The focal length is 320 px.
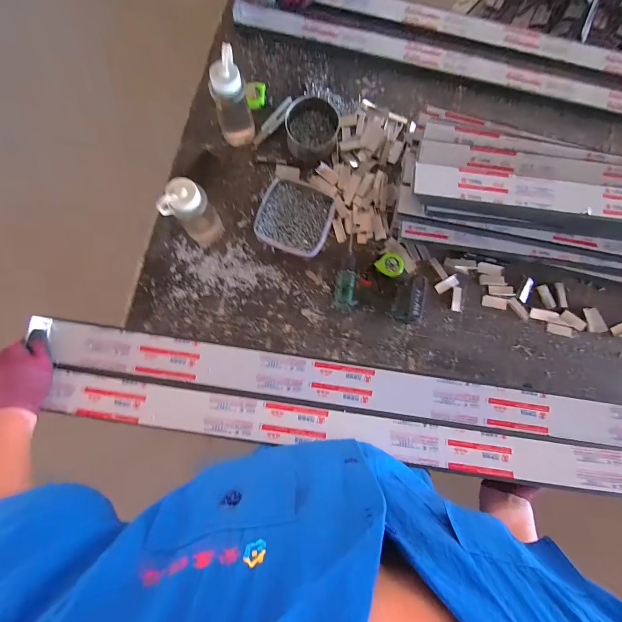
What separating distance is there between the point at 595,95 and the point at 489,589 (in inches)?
50.79

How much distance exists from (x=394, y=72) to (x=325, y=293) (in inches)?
28.12

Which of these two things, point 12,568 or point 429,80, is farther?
point 429,80

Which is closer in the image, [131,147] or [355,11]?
[355,11]

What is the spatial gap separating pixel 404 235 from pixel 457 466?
51.5 centimetres

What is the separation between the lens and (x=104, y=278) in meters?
1.267

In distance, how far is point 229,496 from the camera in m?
0.311

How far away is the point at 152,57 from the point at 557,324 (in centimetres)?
165.2

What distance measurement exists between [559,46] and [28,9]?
156.3 centimetres

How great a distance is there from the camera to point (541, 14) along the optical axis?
1.506 metres

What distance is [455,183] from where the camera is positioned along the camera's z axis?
0.679 meters

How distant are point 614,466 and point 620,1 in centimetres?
198.9

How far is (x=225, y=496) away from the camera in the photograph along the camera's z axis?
1.025ft

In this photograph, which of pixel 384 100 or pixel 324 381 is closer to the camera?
pixel 324 381

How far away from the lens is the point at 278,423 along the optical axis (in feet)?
1.785

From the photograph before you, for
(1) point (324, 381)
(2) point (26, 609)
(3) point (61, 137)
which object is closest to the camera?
(2) point (26, 609)

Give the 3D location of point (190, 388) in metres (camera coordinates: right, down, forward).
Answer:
(-0.210, 0.135, 0.559)

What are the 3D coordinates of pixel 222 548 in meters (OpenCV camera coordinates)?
(-0.070, 0.187, 0.252)

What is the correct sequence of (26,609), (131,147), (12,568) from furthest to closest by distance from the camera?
(131,147), (12,568), (26,609)

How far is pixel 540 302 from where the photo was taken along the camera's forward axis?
2.873ft

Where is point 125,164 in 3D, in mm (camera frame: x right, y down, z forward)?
(-729, -576, 1264)

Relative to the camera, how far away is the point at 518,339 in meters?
0.862

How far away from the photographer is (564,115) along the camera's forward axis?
3.129 ft
